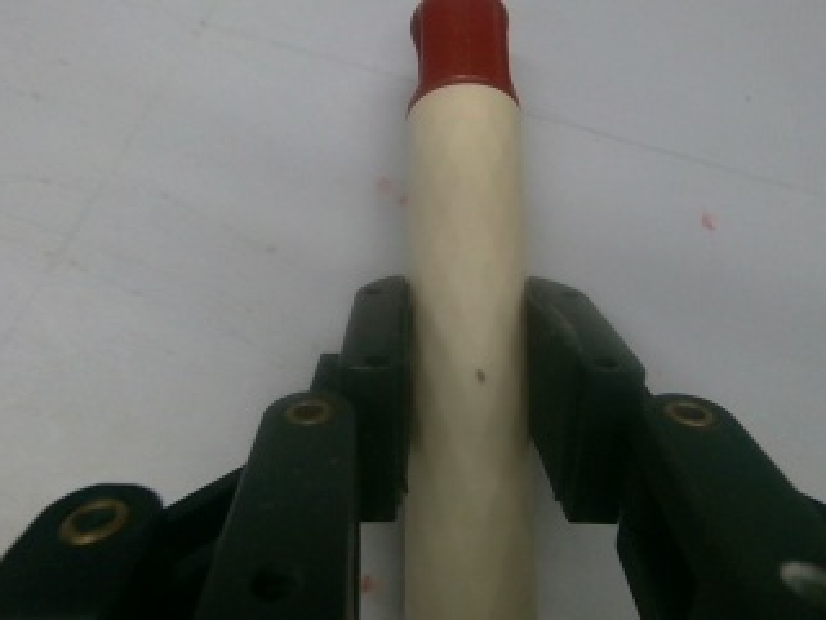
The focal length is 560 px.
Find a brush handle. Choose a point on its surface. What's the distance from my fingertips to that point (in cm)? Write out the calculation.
Where the fingertips would meet: pixel (464, 342), depth ~ 11.2 cm
Brush handle: pixel (463, 233), depth ~ 9.2 cm
Ahead = object depth - fingertip depth = 9.2 - 11.2 = -2.0 cm
Right of the fingertips ~ -0.2 cm
Down from the fingertips ~ -1.9 cm
Straight-line distance = sqrt(ahead**2 + right**2 + down**2) = sqrt((-2.0)**2 + (-0.2)**2 + (-1.9)**2) = 2.8 cm
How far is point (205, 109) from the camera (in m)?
0.137
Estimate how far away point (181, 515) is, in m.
0.066
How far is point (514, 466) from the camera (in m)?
0.084
